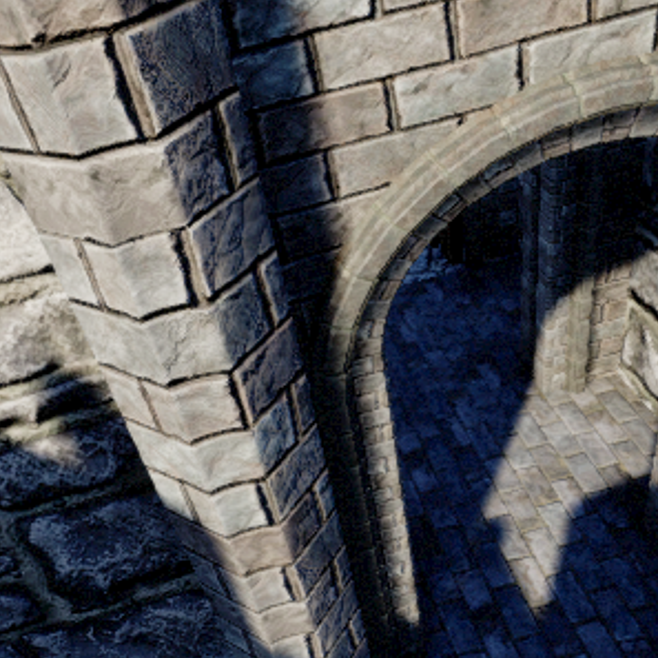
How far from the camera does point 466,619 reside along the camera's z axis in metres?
4.46

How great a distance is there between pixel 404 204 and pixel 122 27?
1.17 meters

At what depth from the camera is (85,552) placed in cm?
326

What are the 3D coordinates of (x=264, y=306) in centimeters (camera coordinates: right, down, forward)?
(-20, -6, 221)

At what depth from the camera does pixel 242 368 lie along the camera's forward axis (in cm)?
218

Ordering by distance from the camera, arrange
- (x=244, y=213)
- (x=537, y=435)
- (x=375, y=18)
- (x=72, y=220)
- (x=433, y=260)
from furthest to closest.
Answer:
(x=433, y=260) > (x=537, y=435) > (x=375, y=18) > (x=244, y=213) > (x=72, y=220)

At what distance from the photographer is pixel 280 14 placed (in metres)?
2.16

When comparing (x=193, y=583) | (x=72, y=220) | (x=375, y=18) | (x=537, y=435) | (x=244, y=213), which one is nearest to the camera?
(x=72, y=220)

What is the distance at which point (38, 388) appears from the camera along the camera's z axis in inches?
107

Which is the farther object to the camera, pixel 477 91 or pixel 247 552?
pixel 247 552

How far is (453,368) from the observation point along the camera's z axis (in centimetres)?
651

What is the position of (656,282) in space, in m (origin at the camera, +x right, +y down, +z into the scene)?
(2.33, -0.31, 5.22)

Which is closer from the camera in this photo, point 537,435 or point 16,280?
point 16,280

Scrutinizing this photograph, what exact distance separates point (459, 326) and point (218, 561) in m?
4.72

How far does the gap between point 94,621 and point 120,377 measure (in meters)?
1.96

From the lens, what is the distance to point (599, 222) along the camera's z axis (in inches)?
201

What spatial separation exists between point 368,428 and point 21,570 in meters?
1.79

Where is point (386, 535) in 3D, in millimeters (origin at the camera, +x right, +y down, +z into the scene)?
(287, 1059, 3546)

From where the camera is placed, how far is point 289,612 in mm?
2873

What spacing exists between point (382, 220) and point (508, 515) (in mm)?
3295

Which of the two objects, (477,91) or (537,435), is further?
(537,435)

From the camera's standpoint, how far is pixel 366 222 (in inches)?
101

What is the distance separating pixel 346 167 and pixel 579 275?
11.2ft
